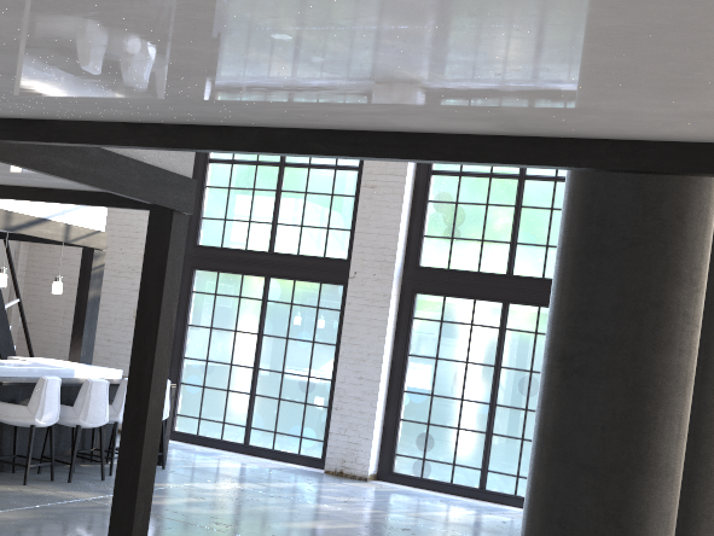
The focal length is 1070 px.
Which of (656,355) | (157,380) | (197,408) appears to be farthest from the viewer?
(197,408)

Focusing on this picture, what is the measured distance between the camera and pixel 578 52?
87.4 inches

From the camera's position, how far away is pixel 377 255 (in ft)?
40.4

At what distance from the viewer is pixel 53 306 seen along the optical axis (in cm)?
1407

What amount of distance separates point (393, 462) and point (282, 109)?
31.3ft

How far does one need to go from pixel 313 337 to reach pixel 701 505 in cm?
693

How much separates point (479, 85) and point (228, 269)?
10956 millimetres

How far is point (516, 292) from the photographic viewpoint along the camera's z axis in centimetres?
1191

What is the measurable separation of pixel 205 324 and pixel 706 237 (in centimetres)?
1022

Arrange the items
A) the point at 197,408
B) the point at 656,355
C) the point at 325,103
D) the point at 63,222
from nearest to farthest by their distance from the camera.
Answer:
the point at 325,103 → the point at 656,355 → the point at 63,222 → the point at 197,408

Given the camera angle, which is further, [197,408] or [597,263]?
[197,408]

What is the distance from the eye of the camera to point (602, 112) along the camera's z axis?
8.94 feet

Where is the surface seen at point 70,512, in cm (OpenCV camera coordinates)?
(-221, 189, 807)

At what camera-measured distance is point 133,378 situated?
5.78 meters

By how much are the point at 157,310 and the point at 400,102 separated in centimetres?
320

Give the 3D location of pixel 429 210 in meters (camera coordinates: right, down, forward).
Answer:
(0.83, -0.66, 12.47)

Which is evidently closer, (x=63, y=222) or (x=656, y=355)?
(x=656, y=355)

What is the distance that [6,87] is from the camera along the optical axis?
330 cm

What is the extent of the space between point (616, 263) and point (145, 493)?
3153mm

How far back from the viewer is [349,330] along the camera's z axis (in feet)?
40.5

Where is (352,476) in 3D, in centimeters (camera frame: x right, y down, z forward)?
(-6, 238, 1215)

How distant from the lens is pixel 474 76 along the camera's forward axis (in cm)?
251
